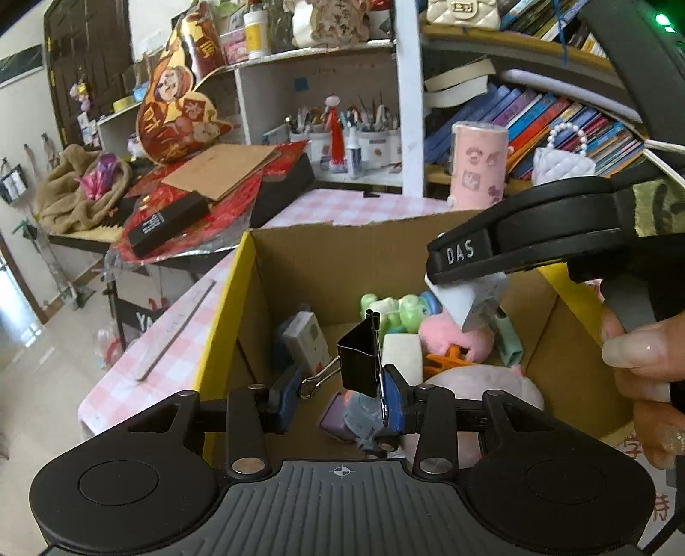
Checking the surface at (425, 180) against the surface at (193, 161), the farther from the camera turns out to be the surface at (193, 161).
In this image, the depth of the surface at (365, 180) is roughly 0.69 meters.
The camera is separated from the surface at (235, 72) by 0.61 meters.
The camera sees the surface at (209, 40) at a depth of 0.57 meters.
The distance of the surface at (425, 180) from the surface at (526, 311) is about 0.41 meters.
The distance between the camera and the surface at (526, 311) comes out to 0.26 meters.
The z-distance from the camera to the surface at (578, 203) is 0.07 meters.
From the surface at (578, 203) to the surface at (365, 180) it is 0.66 meters.
